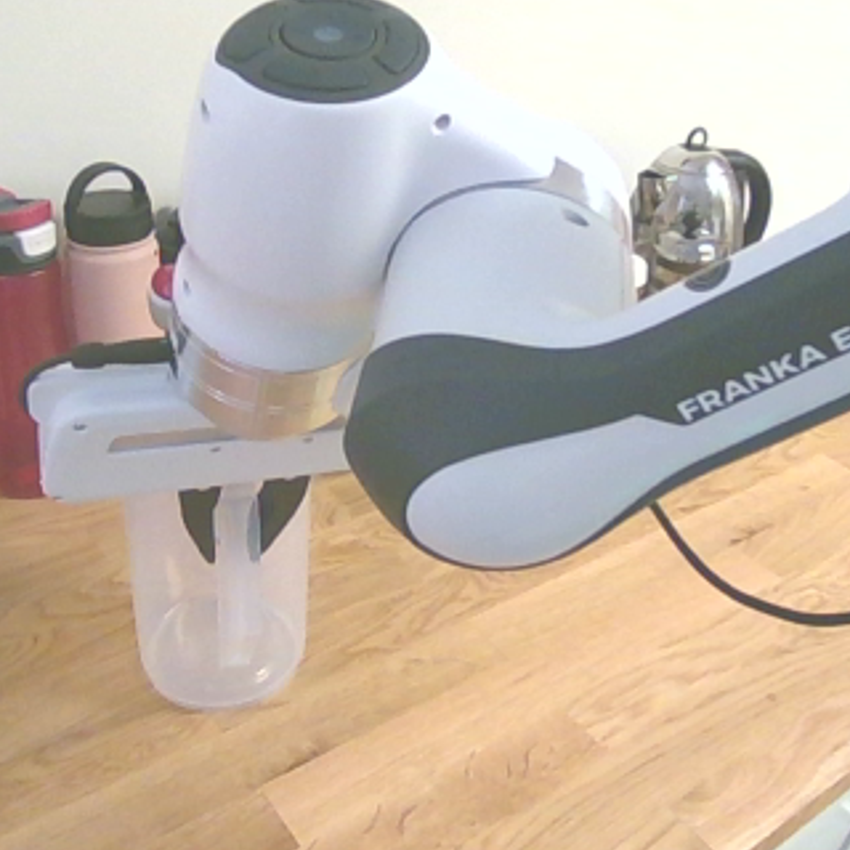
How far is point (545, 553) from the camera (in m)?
0.341
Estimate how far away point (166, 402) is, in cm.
45.2
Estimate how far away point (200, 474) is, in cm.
50.0
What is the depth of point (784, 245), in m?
0.292
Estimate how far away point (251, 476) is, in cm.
51.4
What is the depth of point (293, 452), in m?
0.508
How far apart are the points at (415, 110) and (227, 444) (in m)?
0.211
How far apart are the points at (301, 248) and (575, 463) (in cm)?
12.3
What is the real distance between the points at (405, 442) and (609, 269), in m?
0.101
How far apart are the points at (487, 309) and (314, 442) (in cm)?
19.8
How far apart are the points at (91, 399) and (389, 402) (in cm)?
17.7
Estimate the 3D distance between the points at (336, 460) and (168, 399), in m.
0.103
